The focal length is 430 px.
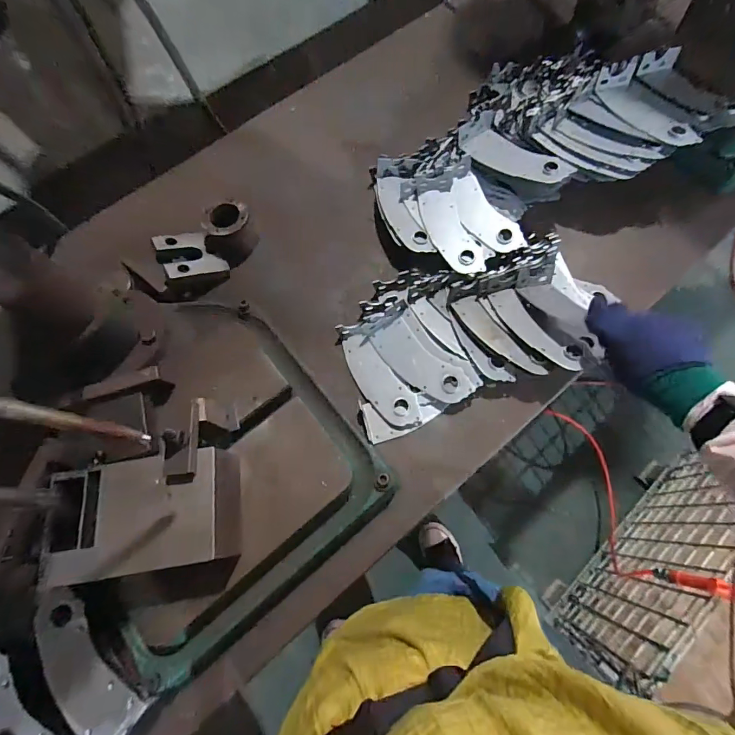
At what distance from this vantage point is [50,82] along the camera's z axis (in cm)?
94.1

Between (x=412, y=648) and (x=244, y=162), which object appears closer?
(x=412, y=648)

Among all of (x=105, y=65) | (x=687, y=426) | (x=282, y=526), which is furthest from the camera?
(x=105, y=65)

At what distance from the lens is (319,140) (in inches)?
32.56

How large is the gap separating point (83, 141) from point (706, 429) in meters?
1.347

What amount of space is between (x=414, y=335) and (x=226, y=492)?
1.099ft

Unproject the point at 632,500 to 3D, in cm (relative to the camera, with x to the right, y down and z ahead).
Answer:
(75.2, 37.3, 118.4)

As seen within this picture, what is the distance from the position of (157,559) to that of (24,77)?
1038mm

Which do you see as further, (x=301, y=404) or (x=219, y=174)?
(x=219, y=174)

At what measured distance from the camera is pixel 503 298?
24.54 inches

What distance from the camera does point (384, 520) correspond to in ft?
1.960

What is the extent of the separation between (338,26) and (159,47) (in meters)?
0.520

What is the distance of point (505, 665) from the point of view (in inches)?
11.01

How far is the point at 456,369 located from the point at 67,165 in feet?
3.569

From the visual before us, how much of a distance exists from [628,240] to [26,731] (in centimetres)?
102.2

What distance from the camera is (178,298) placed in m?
0.703

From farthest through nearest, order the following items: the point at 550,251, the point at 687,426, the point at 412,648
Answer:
the point at 550,251
the point at 687,426
the point at 412,648

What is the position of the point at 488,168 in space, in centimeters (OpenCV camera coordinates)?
(19.8, -32.6, 67.4)

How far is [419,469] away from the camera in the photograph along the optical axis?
24.16 inches

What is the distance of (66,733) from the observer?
51.0 centimetres

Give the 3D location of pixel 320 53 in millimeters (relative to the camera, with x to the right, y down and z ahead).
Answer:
(-136, -929, 1235)

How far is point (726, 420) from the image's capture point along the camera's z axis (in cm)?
37.7

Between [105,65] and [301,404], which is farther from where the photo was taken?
[105,65]
